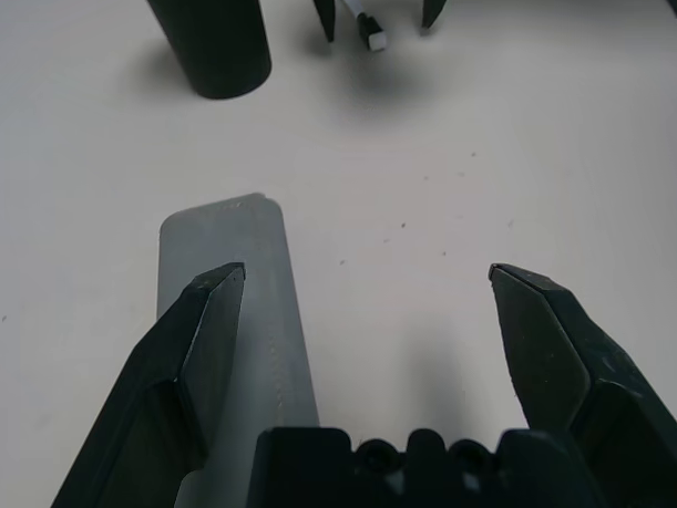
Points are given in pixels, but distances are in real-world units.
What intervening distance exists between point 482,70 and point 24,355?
299 millimetres

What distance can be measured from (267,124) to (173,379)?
8.73 inches

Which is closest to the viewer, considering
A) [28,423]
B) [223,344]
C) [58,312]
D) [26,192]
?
[223,344]

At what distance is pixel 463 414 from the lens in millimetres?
158

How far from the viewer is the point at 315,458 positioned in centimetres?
5.9

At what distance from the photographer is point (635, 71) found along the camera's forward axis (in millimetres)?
254

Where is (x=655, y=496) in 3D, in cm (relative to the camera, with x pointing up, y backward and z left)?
(-3.7, -6.6, -4.8)

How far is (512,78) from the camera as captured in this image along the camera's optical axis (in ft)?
0.872

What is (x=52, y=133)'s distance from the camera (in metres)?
0.297

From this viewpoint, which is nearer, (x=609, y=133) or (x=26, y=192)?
(x=609, y=133)

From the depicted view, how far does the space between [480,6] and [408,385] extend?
292mm

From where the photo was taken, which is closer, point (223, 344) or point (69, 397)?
point (223, 344)

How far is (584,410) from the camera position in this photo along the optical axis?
0.078 meters

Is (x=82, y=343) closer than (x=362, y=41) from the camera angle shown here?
Yes

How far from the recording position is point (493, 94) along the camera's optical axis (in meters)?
0.259

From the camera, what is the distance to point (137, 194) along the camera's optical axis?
0.251 m

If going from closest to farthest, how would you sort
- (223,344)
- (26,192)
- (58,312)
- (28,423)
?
(223,344)
(28,423)
(58,312)
(26,192)

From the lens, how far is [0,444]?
0.573ft

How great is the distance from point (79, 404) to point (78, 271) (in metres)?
0.074

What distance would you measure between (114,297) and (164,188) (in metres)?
0.072

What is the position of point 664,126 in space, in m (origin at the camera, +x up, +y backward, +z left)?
(0.067, -0.225, -0.171)

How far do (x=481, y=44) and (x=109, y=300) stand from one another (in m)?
0.278

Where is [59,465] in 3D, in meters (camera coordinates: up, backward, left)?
(-0.082, -0.167, 0.109)
